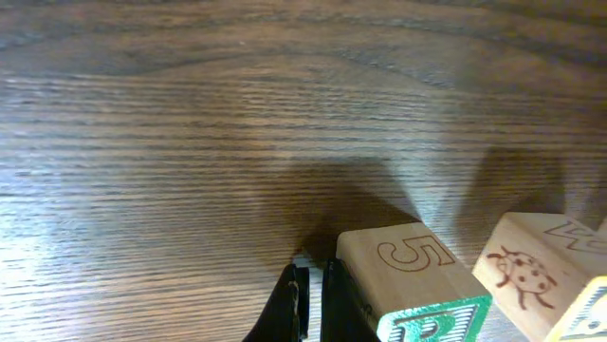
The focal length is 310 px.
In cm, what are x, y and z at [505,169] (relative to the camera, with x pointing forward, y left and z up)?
(9.9, -6.5, 0.1)

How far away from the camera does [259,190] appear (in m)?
0.083

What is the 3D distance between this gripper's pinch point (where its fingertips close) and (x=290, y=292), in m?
0.019

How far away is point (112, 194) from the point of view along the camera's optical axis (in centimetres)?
7.5

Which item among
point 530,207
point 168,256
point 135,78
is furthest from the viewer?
point 530,207

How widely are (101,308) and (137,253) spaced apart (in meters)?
0.023

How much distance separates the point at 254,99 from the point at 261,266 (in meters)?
0.051

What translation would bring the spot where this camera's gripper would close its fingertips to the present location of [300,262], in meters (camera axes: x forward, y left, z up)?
(0.002, 0.000, 0.005)

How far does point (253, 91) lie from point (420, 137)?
48 millimetres

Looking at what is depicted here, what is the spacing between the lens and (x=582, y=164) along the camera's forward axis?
0.346 ft

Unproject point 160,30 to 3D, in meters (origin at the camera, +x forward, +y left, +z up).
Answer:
(0.062, 0.029, 0.029)

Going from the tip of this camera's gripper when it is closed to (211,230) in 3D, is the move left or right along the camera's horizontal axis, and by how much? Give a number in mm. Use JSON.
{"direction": "left", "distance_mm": 25}

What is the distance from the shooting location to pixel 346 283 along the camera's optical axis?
0.080m

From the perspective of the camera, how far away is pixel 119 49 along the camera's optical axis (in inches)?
2.45

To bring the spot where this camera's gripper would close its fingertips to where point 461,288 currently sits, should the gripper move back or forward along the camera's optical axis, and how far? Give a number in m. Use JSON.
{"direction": "back", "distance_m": 0.018}

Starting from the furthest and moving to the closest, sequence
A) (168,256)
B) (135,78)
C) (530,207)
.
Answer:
1. (530,207)
2. (168,256)
3. (135,78)

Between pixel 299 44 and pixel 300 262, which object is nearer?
pixel 299 44

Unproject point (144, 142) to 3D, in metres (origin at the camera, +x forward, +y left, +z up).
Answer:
(0.071, 0.037, 0.007)

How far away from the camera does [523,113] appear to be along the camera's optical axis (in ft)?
0.296

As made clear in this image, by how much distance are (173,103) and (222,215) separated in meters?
0.032

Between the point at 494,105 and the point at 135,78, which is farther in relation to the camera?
the point at 494,105

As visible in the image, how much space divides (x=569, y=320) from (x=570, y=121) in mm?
59

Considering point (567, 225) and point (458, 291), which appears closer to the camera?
point (458, 291)

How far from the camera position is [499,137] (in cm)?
9.2

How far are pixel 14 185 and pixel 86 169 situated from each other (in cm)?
1.6

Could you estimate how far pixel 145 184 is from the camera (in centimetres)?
7.6

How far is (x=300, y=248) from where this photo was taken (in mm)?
95
